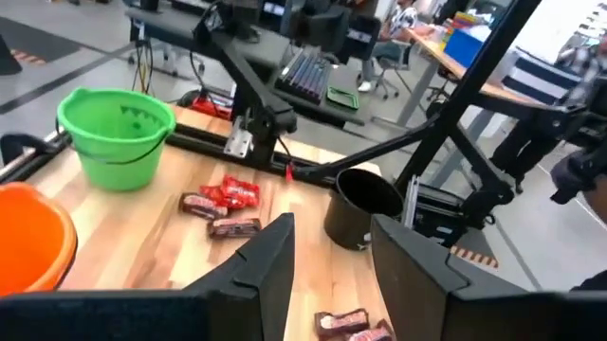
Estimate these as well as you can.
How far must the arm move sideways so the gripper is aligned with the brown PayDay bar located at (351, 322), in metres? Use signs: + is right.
+0.059

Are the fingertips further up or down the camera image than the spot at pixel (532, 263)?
up

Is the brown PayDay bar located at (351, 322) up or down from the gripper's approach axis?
down

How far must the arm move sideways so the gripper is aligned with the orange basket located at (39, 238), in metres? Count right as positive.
-0.320

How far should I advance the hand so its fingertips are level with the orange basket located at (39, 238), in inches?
8.2

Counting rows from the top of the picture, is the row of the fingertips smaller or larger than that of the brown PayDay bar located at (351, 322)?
smaller

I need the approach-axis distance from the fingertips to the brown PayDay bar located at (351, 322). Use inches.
10.6

